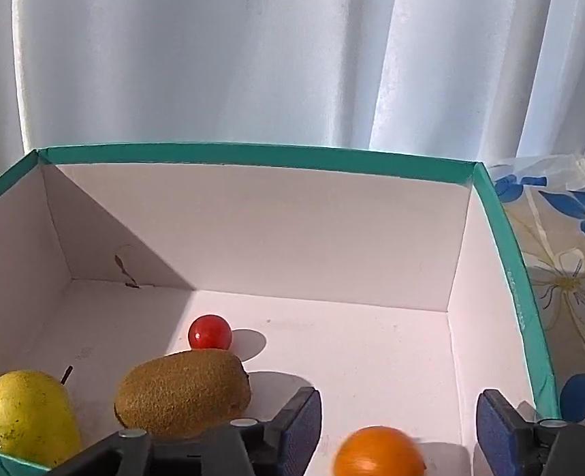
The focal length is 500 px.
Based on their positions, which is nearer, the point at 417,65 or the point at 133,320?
the point at 133,320

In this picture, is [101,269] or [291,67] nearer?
[101,269]

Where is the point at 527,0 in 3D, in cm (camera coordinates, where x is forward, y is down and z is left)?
(38.7, -22.0, -19.9)

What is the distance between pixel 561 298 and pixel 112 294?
1.057ft

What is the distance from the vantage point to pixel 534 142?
479 millimetres

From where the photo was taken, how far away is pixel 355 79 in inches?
17.98

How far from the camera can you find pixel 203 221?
0.317m

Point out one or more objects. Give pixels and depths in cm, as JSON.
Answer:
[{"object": "pear", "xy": [27, 420], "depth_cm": 19.5}, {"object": "kiwi", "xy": [182, 393], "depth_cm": 23.0}, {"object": "cherry tomato", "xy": [209, 331], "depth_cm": 28.6}, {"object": "orange", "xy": [379, 471], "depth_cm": 18.6}, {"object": "teal box", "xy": [528, 311], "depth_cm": 16.5}]

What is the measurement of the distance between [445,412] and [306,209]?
0.139m

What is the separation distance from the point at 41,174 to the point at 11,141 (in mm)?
185

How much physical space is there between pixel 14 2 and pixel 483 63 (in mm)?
427

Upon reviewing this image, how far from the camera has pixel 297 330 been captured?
314 mm

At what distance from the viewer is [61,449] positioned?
0.201 meters

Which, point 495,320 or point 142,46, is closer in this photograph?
point 495,320

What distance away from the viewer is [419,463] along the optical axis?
0.193 m

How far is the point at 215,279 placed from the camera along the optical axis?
34.0 centimetres

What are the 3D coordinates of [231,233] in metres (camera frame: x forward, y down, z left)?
(0.317, -0.003, 0.038)

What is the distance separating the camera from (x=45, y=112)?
42.2cm
